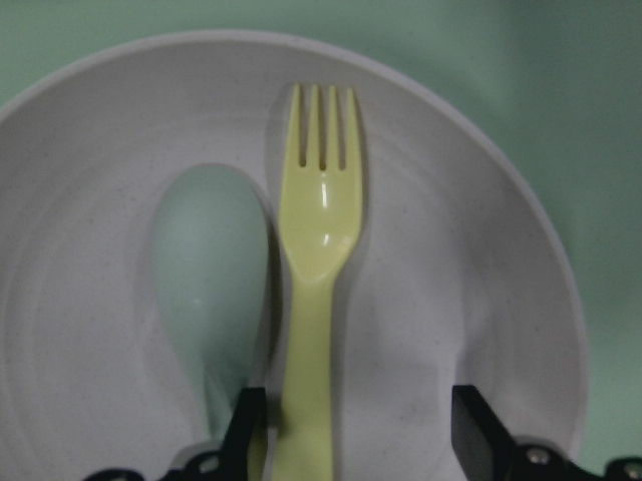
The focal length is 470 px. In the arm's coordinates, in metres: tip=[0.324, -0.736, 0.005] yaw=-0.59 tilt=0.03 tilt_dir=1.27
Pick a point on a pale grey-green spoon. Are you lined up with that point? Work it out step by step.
Pale grey-green spoon: pixel (211, 272)
Spot straight below the gripper: (357, 409)
Gap right in the image ≈ -0.044 m
Gap up in the image ≈ 0.051 m
Image right, in the arm's axes = (cos(yaw), sin(yaw)) = (cos(-0.59), sin(-0.59)) = (0.831, -0.556)
Image up, in the arm's axes = (-sin(yaw), cos(yaw)) = (0.556, 0.831)
Move = gap right * image right + gap up * image up = -0.044 * (0.831, -0.556) + 0.051 * (0.556, 0.831) = (-0.008, 0.067) m
Goal = tip + move = (0.324, -0.736) + (-0.008, 0.067) = (0.316, -0.669) m
Distance to move = sqrt((-0.008)^2 + 0.067^2) = 0.067 m
Lined up (within 0.02 m)? 0.067 >= 0.02, so no
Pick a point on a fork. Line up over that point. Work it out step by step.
Fork: pixel (319, 262)
Spot straight below the gripper: (357, 409)
Gap right in the image ≈ -0.012 m
Gap up in the image ≈ 0.054 m
Image right, in the arm's axes = (cos(yaw), sin(yaw)) = (cos(-0.59), sin(-0.59)) = (0.831, -0.556)
Image up, in the arm's axes = (-sin(yaw), cos(yaw)) = (0.556, 0.831)
Move = gap right * image right + gap up * image up = -0.012 * (0.831, -0.556) + 0.054 * (0.556, 0.831) = (0.020, 0.052) m
Goal = tip + move = (0.324, -0.736) + (0.020, 0.052) = (0.344, -0.684) m
Distance to move = sqrt(0.020^2 + 0.052^2) = 0.056 m
Lined up before the move (within 0.02 m)? 0.056 >= 0.02, so no
